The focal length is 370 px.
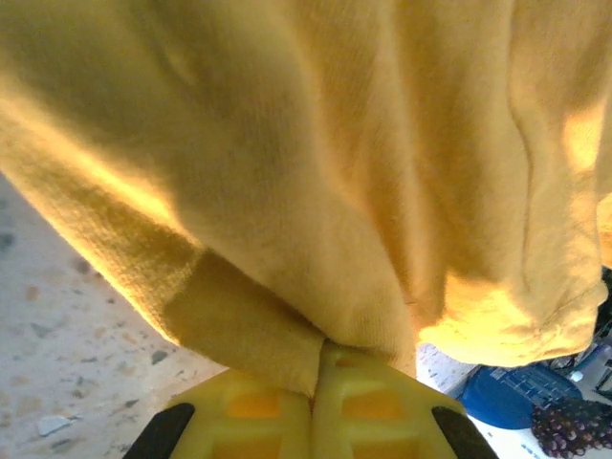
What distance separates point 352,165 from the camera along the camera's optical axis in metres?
0.068

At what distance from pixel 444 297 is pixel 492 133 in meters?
0.041

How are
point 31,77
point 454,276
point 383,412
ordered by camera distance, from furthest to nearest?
1. point 454,276
2. point 383,412
3. point 31,77

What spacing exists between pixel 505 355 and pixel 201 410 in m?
0.082

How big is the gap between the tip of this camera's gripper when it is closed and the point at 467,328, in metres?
0.041

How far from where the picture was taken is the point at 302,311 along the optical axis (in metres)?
0.069

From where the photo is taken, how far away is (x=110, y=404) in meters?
0.066

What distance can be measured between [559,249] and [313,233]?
7.2 cm

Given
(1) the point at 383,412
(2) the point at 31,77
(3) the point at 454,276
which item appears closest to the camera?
(2) the point at 31,77

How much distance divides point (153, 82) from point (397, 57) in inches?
1.60

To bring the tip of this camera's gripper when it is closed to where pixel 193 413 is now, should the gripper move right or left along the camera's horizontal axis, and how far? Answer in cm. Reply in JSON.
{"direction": "left", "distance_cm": 2.0}

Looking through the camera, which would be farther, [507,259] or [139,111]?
[507,259]

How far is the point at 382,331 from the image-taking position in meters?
0.078

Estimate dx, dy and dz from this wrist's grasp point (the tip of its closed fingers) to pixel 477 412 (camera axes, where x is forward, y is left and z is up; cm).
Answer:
(7.5, -7.7, -5.0)

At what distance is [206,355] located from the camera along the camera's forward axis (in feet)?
0.213

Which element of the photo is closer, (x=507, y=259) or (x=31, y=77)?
(x=31, y=77)

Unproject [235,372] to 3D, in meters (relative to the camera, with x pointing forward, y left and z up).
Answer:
(0.073, 0.014, -0.028)

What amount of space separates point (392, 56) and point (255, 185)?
0.105ft

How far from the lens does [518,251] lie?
83 mm

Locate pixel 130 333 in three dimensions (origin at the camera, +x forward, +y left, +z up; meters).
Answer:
(0.062, 0.030, -0.018)

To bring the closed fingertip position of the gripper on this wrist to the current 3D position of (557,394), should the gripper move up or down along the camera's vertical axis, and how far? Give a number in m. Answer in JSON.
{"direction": "down", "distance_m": 0.041}

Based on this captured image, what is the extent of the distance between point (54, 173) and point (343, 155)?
0.043 m

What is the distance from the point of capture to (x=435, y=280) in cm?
9.0

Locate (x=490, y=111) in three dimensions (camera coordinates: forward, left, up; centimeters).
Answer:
(6.9, -3.5, 2.2)

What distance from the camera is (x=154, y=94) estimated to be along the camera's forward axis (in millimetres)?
47

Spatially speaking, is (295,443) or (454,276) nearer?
(295,443)

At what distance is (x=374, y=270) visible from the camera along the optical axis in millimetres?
75
